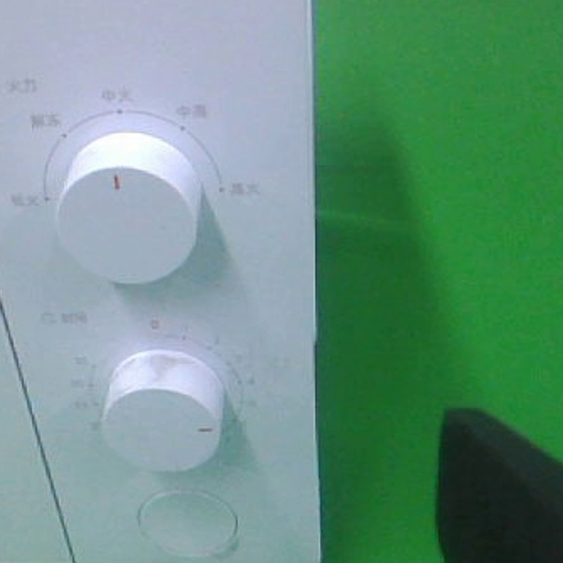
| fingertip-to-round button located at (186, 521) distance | 0.192 m |
